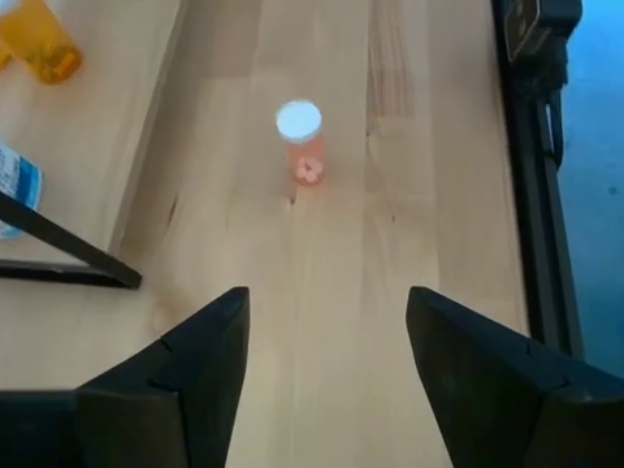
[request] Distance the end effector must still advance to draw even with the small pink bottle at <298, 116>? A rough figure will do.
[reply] Roughly 0.16 m
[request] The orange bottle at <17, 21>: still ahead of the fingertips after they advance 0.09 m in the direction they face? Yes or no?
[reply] Yes
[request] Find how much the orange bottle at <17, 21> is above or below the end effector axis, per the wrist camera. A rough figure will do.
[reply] 0.09 m up
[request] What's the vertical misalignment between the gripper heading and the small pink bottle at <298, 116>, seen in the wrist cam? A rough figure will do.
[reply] 0.04 m up
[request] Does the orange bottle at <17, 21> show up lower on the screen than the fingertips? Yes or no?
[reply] No
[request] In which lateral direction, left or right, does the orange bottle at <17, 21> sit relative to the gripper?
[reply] Left
